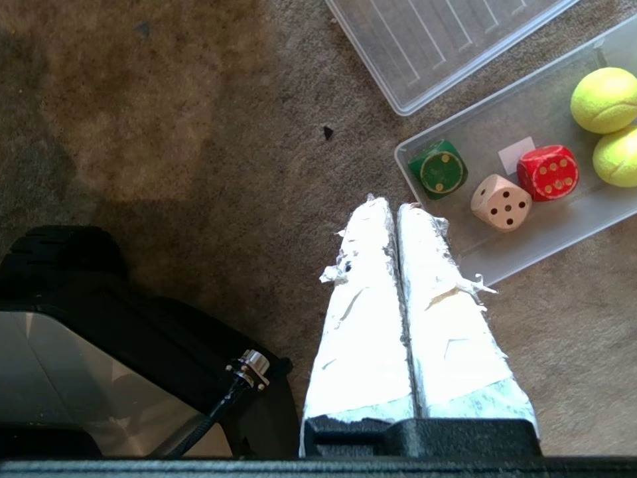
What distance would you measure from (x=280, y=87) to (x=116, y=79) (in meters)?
0.186

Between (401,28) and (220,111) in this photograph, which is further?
(220,111)

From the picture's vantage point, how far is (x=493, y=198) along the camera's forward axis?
0.439 m

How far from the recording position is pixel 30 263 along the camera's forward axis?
45.5cm

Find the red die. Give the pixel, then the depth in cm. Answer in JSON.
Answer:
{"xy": [548, 172], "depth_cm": 42.8}

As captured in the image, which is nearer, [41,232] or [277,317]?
[41,232]

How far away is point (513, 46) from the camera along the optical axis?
44.3 centimetres

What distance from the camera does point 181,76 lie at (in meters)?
0.495

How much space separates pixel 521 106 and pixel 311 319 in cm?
36.0

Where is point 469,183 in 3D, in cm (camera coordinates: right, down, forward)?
(17.6, -6.5, 48.6)

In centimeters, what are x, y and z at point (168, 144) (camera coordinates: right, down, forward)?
(-17.4, -11.1, 51.9)

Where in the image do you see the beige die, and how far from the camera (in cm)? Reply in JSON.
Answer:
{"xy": [501, 202], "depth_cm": 43.9}

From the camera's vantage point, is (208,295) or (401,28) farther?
(208,295)

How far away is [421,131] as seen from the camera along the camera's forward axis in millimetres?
480

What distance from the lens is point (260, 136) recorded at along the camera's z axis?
1.655 ft

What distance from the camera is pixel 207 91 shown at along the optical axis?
49.7cm

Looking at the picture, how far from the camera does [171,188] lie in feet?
1.751

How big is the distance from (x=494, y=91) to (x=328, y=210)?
231mm

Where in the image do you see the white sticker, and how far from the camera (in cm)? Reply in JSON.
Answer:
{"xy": [516, 155], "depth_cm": 47.2}

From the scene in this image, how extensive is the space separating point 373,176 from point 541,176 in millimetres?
184
